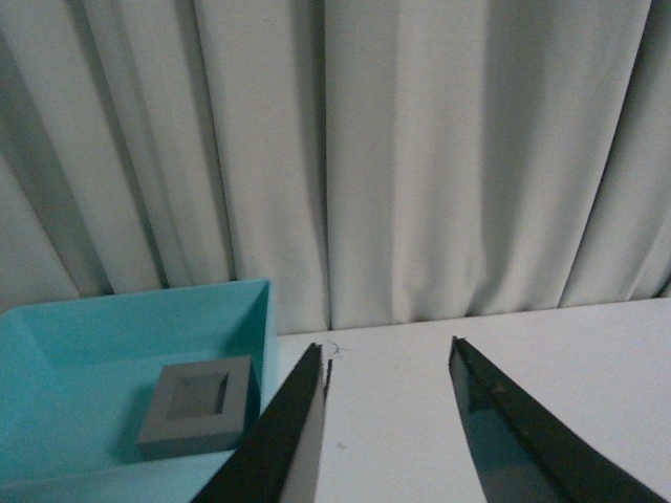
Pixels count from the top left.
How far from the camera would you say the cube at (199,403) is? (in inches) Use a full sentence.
Measured from the camera, the cube at (199,403) is 15.2 in away.
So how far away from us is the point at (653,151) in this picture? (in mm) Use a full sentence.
The distance from the camera to the point at (653,151) is 446 mm.
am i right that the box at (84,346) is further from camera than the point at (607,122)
yes
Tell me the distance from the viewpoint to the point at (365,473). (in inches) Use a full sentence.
The distance from the camera to the point at (365,473) is 16.0 in.
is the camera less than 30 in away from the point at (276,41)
yes
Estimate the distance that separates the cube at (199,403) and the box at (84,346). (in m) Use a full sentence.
Between the cube at (199,403) and the box at (84,346), the distance is 0.247 m.
